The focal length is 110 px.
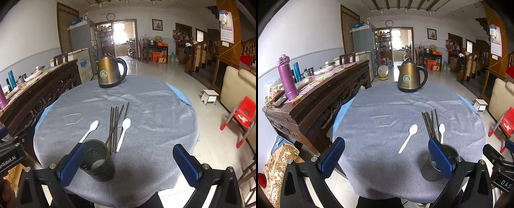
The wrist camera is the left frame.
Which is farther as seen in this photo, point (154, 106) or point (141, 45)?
point (141, 45)

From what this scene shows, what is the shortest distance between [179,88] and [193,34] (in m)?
4.16

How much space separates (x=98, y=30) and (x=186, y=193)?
17.441 ft

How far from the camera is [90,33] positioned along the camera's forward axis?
10.492 feet

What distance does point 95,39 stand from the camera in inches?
143.31

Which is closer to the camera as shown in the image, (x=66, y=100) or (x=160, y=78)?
(x=66, y=100)

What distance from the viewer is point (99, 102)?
0.54 metres

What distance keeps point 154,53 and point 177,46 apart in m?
1.48

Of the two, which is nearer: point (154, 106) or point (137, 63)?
point (154, 106)

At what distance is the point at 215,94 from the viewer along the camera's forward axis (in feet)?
4.34

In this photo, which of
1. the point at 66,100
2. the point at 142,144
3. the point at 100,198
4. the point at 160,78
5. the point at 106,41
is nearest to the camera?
the point at 100,198

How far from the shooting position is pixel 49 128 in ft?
1.28

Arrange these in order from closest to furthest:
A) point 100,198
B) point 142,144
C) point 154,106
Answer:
point 100,198, point 142,144, point 154,106

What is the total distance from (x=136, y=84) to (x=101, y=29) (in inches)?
175.32

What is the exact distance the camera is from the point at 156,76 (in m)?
2.44

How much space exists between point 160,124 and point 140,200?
0.28m

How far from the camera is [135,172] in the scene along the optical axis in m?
0.24

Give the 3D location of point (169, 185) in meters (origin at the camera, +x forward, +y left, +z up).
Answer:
(0.209, -0.118, -0.226)

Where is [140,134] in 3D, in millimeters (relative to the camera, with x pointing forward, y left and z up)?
(358, -43, -106)

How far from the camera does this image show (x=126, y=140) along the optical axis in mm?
340

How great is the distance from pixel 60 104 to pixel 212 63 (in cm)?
342.5

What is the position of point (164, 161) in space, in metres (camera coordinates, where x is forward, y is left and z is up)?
(0.260, -0.109, -0.169)

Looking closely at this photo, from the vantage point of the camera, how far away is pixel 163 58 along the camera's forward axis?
3.88m
